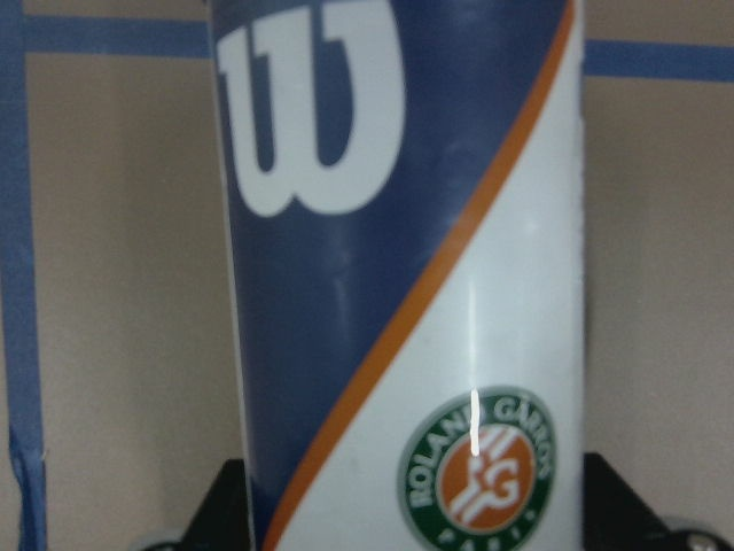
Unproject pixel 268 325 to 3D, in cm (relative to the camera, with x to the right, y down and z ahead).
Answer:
(-1.7, 0.8, 9.1)

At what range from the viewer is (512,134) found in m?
0.081

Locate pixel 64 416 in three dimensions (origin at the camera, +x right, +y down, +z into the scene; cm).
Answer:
(-9.2, 4.2, 16.1)

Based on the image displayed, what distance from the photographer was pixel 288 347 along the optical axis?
0.290 ft

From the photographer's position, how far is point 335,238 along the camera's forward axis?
82 mm

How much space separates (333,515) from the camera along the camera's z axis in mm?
89

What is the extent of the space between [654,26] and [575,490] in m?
0.131

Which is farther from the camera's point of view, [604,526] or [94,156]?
[94,156]

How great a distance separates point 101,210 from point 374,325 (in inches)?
4.28

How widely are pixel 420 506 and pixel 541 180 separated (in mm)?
56

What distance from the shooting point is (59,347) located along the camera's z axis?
0.159 m

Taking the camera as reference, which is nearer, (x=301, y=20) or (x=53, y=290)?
(x=301, y=20)

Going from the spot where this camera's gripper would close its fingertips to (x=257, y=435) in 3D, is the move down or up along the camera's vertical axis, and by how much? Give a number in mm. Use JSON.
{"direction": "up", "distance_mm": 29}

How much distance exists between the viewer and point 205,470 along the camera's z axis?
0.165m

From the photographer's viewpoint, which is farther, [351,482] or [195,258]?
[195,258]

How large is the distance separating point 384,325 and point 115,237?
107mm

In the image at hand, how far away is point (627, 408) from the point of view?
0.544ft

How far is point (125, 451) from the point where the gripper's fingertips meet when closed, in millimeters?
87

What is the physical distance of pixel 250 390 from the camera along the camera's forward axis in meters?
0.098

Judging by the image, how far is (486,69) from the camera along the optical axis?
7.8 centimetres

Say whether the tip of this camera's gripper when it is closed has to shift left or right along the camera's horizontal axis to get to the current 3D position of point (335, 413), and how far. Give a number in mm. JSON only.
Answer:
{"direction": "left", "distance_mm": 18}

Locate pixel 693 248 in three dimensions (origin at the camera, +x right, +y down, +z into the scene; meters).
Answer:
(0.098, -0.009, 0.160)

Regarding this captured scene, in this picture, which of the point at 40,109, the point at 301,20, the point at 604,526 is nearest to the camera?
the point at 301,20

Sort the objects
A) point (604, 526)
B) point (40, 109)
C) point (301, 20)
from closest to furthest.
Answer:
point (301, 20) → point (604, 526) → point (40, 109)

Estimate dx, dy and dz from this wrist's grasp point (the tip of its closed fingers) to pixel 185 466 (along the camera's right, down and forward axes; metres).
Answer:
(-0.069, 0.001, 0.004)

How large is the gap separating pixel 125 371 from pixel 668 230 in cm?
16.8

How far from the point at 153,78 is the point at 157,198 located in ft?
0.110
